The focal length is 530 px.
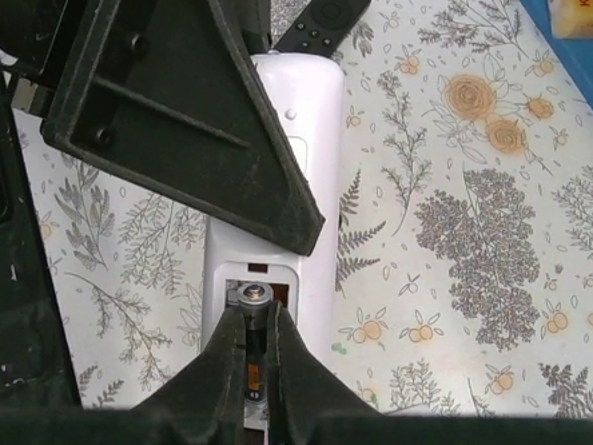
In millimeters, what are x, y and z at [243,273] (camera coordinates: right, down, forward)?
(-17, 16, 168)

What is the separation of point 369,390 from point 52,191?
259 millimetres

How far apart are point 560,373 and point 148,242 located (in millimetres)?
294

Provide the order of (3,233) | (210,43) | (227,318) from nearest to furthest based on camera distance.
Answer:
(227,318) < (210,43) < (3,233)

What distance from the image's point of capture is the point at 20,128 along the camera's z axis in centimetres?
37.7

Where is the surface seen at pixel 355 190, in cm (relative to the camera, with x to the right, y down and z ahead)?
(4.2, -2.3, 38.6)

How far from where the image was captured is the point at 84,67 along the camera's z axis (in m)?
0.149

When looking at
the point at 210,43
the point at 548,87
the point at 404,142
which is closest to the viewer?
the point at 210,43

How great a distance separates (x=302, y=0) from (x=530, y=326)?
0.302m

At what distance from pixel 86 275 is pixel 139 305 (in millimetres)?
43

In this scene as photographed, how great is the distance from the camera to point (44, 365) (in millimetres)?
330

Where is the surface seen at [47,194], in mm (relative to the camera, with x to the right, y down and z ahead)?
(-177, -20, 363)

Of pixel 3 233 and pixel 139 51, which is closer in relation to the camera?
pixel 139 51

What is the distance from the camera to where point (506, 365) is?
35.6 cm

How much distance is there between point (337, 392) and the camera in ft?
0.285

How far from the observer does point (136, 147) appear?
0.535 feet

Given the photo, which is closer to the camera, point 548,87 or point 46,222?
point 46,222

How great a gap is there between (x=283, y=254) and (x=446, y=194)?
0.834 feet

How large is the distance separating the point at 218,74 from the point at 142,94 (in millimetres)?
25

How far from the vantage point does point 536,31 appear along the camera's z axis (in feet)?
1.452

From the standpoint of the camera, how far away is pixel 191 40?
159 mm

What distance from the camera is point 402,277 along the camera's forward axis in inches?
14.51

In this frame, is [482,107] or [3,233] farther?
[482,107]
